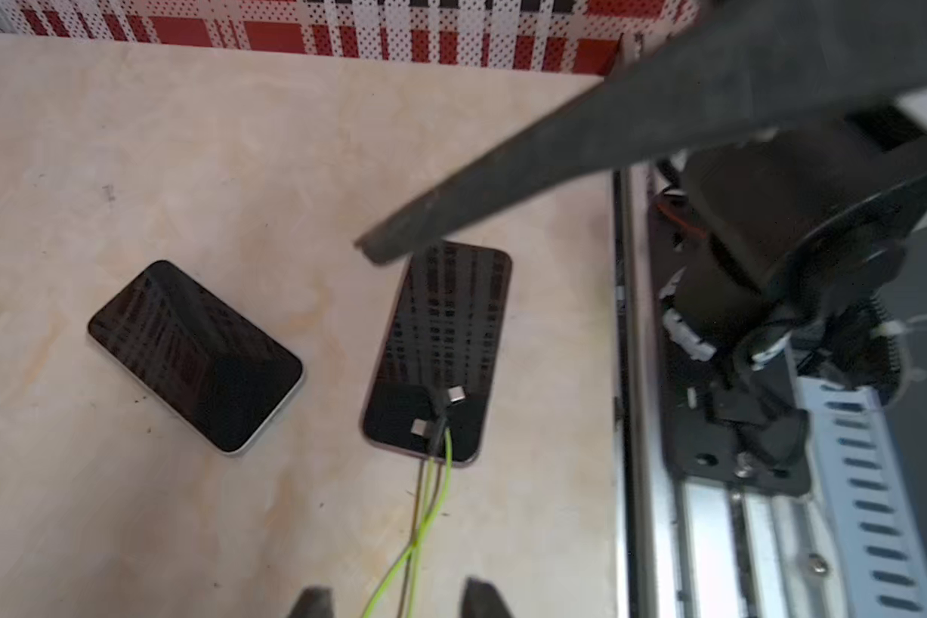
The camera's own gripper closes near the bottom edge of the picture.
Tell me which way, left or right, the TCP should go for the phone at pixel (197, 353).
left
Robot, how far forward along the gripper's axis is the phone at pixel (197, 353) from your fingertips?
22.5 centimeters
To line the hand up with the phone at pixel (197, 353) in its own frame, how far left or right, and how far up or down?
left by 12.7 centimeters, down by 7.7 centimeters
